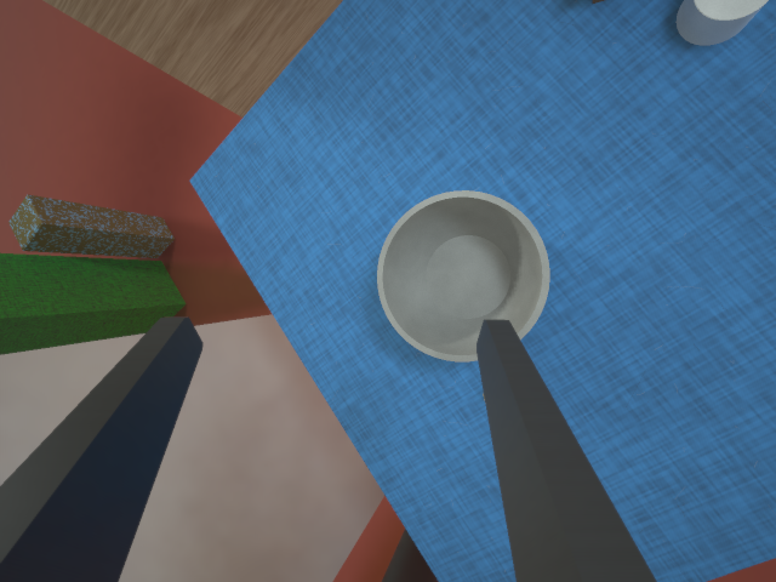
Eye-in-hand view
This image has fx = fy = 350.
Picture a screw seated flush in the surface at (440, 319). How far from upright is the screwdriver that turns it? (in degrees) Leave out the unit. 55
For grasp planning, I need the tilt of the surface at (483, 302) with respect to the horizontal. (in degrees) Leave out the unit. 0
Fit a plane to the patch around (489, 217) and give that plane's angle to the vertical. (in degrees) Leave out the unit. 22
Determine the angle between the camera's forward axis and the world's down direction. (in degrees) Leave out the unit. 20
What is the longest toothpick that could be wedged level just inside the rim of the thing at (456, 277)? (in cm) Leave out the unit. 9.9
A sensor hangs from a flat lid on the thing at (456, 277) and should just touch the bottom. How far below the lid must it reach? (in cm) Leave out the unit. 4.7
